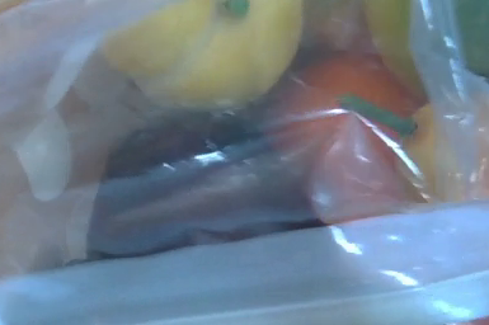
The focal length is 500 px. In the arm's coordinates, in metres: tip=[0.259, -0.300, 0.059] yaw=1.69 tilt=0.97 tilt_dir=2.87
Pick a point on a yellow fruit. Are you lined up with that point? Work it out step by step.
Yellow fruit: at (219, 47)
Where the gripper would land if it went straight down: (152, 263)
Error right in the image ≈ -0.004 m
Error up in the image ≈ 0.067 m
Image right, in the arm's axes = (cos(yaw), sin(yaw)) = (cos(1.69), sin(1.69)) = (-0.119, 0.993)
Image up, in the arm's axes = (-sin(yaw), cos(yaw)) = (-0.993, -0.119)
Move = error right × image right + error up × image up = -0.004 × (-0.119, 0.993) + 0.067 × (-0.993, -0.119) = (-0.066, -0.012) m
New position = tip + move = (0.259, -0.300) + (-0.066, -0.012) = (0.193, -0.312) m
Length of the move = √((-0.066)² + (-0.012)²) = 0.067 m
Lined up (within 0.02 m)? 0.067 ≥ 0.02, so no
